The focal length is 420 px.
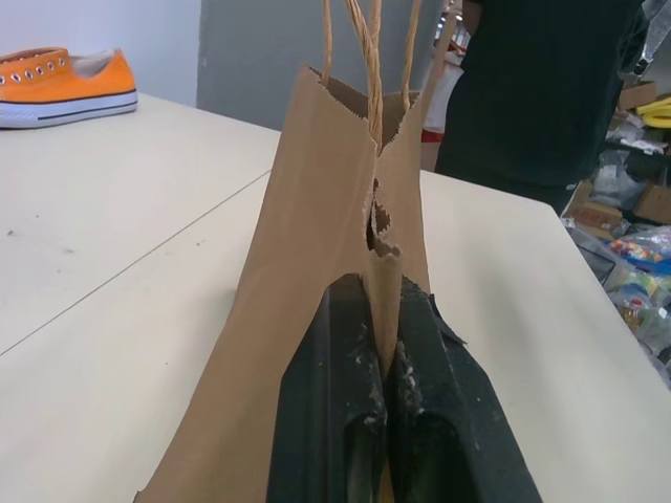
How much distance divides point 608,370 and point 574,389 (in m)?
0.048

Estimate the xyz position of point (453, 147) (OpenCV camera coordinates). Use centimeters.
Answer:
(26.7, -24.3, 94.3)

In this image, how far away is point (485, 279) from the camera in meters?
0.380

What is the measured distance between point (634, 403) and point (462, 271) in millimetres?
160

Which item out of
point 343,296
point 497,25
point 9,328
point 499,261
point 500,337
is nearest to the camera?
point 343,296

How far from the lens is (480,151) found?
3.001 feet

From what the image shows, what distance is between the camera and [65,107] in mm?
481

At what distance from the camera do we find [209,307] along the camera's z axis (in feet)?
0.873

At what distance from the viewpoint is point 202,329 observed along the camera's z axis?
0.247m

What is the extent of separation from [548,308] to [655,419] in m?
0.113

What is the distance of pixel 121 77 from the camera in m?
0.562

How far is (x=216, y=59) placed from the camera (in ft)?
2.954

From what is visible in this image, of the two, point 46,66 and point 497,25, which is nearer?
point 46,66

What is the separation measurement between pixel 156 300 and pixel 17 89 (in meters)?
0.357

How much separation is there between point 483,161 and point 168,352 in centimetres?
84.9

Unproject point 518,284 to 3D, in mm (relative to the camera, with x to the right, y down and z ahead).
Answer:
(169, 29, 384)

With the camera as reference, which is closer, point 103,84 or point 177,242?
point 177,242

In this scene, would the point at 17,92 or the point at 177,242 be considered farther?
the point at 17,92

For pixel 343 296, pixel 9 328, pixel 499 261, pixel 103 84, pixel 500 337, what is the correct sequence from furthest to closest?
pixel 103 84 → pixel 499 261 → pixel 500 337 → pixel 9 328 → pixel 343 296

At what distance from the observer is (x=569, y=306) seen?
36.6 cm

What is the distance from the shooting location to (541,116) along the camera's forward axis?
87.1cm

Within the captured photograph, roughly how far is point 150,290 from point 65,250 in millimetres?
75

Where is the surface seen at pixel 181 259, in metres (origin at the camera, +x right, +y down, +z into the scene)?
(-0.115, 0.004, 0.306)
